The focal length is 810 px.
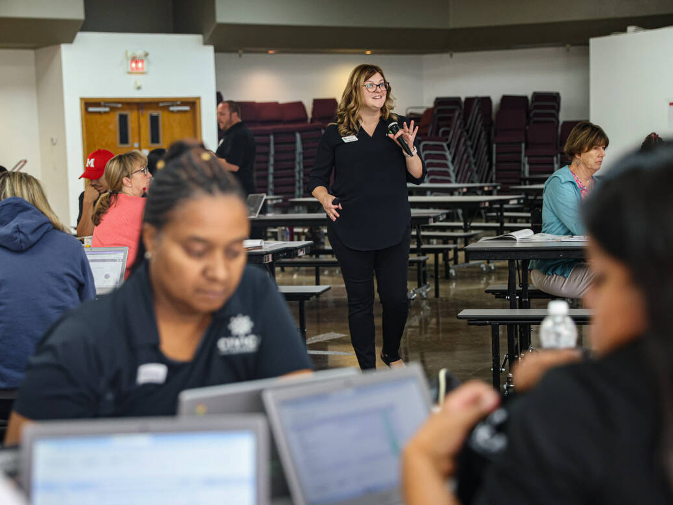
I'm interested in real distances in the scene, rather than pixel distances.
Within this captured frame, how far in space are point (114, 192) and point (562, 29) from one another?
9.94 m

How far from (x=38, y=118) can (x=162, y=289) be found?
11.7 metres

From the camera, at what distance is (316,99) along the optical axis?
13824 millimetres

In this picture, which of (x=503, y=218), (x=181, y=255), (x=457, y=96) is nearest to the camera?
(x=181, y=255)

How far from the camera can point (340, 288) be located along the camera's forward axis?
803cm

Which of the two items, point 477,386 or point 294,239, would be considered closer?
point 477,386

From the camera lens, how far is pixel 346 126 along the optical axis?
13.3 feet

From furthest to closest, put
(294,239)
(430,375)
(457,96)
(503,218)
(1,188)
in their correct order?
1. (457,96)
2. (294,239)
3. (503,218)
4. (430,375)
5. (1,188)

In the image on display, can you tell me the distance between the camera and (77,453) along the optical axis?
0.97 meters

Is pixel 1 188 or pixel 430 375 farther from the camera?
pixel 430 375

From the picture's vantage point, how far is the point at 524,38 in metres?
12.9

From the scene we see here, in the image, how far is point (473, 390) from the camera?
1032 millimetres

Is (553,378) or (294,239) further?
(294,239)

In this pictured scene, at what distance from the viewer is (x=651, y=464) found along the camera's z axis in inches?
32.3

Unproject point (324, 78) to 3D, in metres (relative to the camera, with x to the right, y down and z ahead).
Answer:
(-0.21, -3.05, 14.26)

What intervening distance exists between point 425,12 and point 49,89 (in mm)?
5568

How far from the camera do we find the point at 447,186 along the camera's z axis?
9.83m

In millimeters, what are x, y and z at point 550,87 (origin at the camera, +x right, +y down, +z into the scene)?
(3764, -2904, 14313)

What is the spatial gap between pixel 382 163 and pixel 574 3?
9.20m

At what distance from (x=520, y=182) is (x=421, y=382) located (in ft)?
40.8

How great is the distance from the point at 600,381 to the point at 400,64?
14.2 metres

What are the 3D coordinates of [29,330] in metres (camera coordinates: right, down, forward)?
(-1.00, 0.25, 2.66)

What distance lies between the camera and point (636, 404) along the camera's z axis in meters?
0.83
